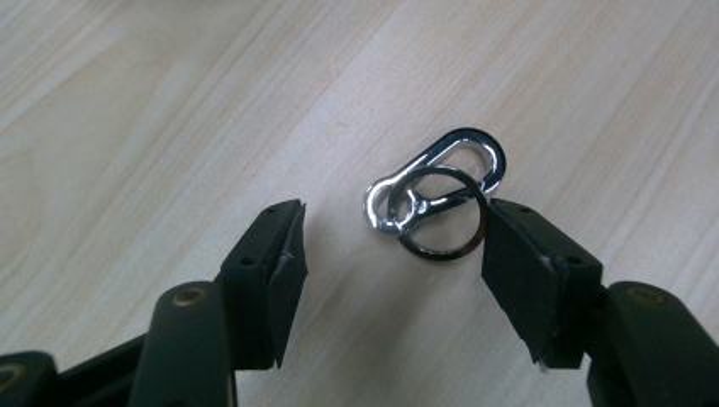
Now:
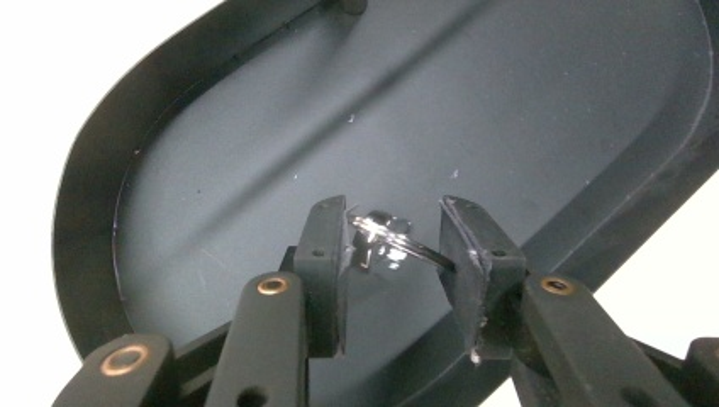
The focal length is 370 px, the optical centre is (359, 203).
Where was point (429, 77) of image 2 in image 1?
out of view
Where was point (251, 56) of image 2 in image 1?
out of view
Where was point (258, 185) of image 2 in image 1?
out of view
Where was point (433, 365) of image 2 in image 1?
out of view
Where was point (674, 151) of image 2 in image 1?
out of view
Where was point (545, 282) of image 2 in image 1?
on the gripper
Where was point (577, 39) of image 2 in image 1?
out of view
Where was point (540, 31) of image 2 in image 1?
out of view
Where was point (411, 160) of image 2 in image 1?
out of view
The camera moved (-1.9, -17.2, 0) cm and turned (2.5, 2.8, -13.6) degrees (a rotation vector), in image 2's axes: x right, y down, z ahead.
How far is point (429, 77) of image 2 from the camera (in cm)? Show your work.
Same point in image 1: out of view, so can't triangulate
Depth ≈ 15.9 cm
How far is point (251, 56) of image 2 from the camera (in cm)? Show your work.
Same point in image 1: out of view, so can't triangulate
Depth ≈ 15.2 cm
